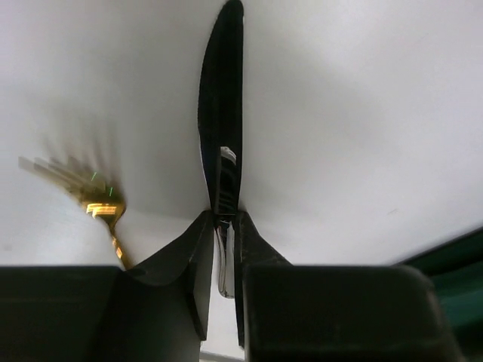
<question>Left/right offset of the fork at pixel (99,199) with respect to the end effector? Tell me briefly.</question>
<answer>For the fork at pixel (99,199): 2.3 inches left.</answer>
